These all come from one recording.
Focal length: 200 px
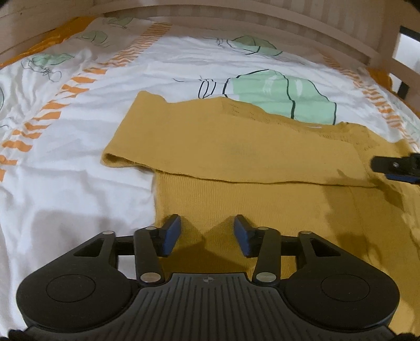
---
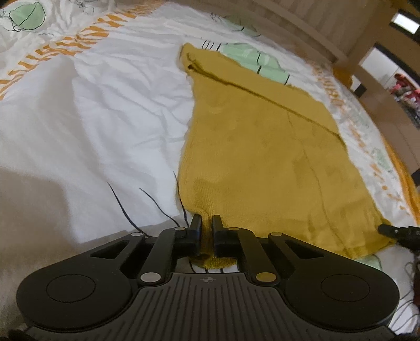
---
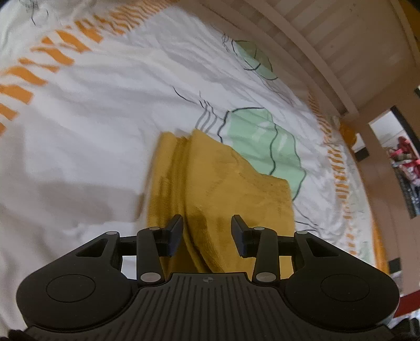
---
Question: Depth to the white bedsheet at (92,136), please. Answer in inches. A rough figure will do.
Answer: Looking through the camera, the white bedsheet at (92,136) is about 7 inches away.

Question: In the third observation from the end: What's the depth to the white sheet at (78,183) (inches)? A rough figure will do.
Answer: The white sheet at (78,183) has a depth from the camera of 6 inches.

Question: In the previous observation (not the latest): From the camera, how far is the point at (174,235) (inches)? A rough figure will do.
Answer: The distance from the camera to the point at (174,235) comes out to 4 inches.

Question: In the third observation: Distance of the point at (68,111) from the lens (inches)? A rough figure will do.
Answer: The range from the camera to the point at (68,111) is 7 inches.

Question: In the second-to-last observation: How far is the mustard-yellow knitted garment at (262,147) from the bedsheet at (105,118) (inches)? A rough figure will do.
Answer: The distance of the mustard-yellow knitted garment at (262,147) from the bedsheet at (105,118) is about 8 inches.

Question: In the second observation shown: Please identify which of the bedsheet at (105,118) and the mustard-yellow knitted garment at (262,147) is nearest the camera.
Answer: Between the bedsheet at (105,118) and the mustard-yellow knitted garment at (262,147), the one closer to the camera is the bedsheet.

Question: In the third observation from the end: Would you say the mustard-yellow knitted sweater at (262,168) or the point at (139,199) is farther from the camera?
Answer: Of the mustard-yellow knitted sweater at (262,168) and the point at (139,199), the one farther from the camera is the mustard-yellow knitted sweater at (262,168).

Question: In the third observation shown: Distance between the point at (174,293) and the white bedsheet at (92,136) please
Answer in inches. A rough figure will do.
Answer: The Euclidean distance from the point at (174,293) to the white bedsheet at (92,136) measures 7 inches.

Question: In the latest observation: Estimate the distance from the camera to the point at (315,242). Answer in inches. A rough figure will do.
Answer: The camera is separated from the point at (315,242) by 3 inches.

